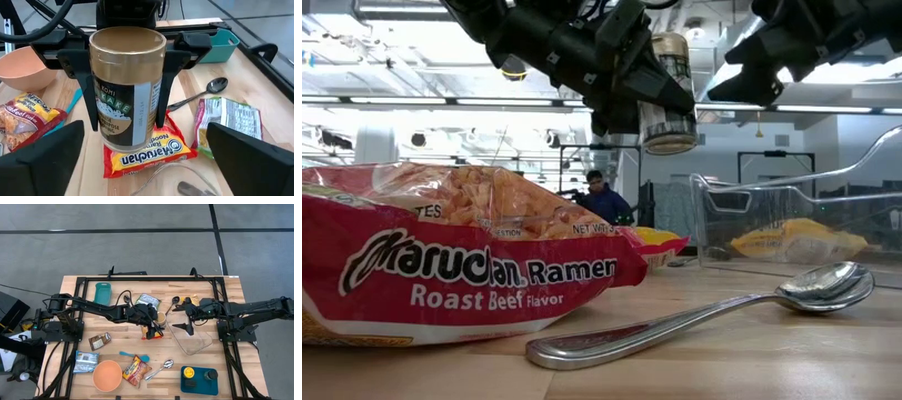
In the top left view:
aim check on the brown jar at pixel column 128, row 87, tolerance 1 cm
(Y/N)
N

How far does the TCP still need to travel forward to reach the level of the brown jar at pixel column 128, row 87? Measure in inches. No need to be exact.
1 in

